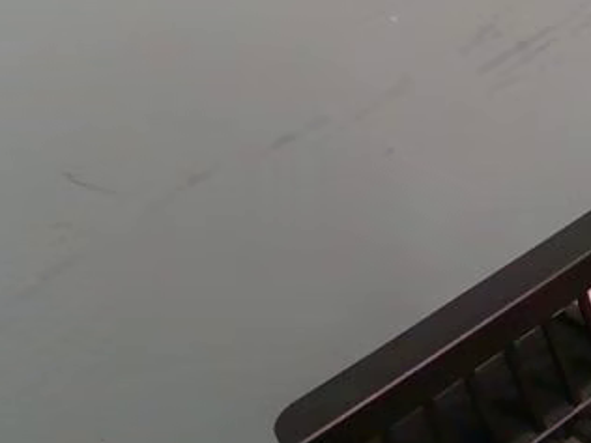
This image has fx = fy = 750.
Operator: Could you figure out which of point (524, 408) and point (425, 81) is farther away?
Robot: My answer is point (425, 81).
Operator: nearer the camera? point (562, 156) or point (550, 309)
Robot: Point (550, 309) sits closer.
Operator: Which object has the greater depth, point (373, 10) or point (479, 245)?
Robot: Point (479, 245) lies farther out.
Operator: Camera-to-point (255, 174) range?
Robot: 41.2 cm or so.
